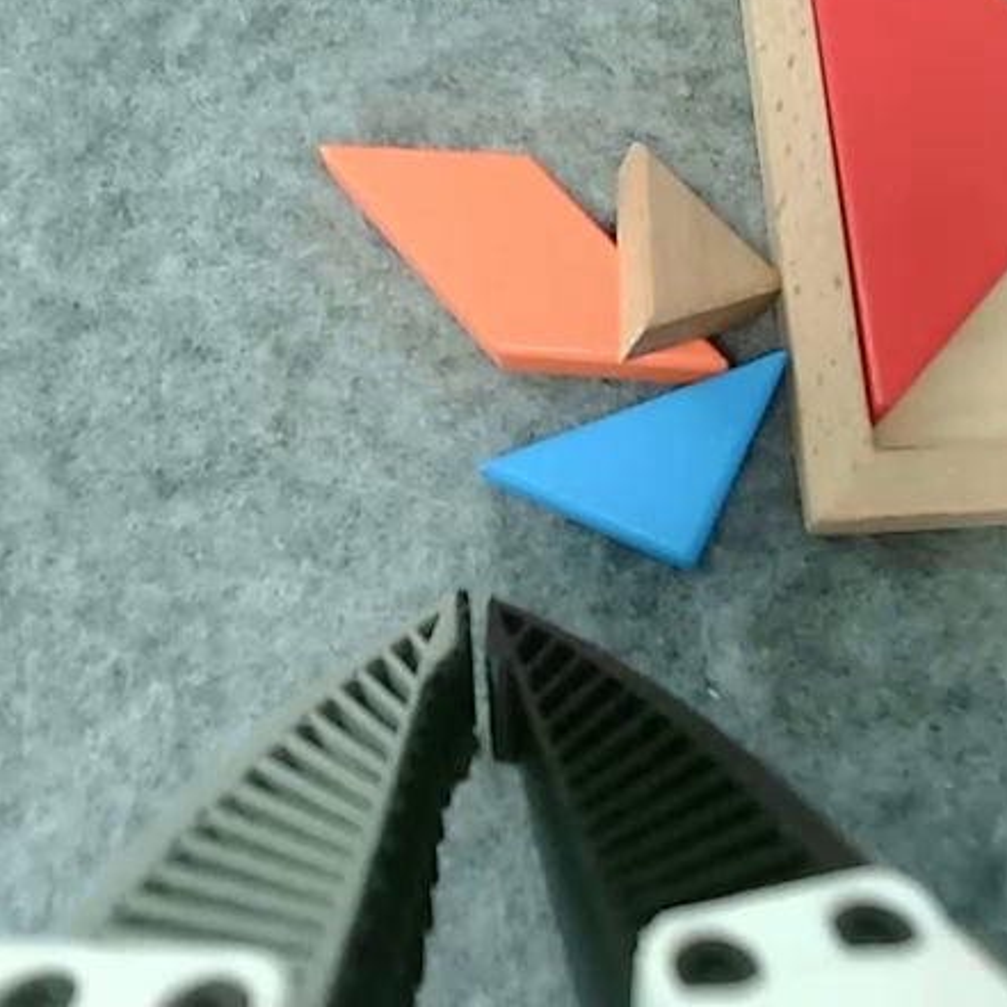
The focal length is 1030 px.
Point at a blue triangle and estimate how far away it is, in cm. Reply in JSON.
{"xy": [645, 476], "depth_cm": 14.7}
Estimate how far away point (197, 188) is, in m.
0.177
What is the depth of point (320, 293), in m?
0.169
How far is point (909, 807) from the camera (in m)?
0.142
